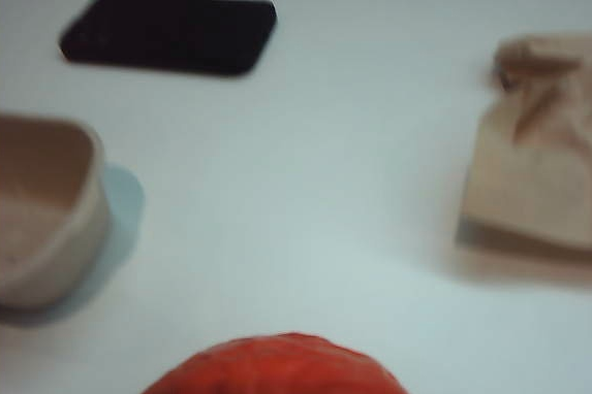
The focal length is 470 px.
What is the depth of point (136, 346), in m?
0.242
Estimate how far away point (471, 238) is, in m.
0.259
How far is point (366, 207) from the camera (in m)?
0.276
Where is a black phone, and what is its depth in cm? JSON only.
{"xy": [217, 36], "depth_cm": 36.0}
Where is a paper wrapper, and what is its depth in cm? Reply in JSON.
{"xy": [559, 175], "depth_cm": 23.4}
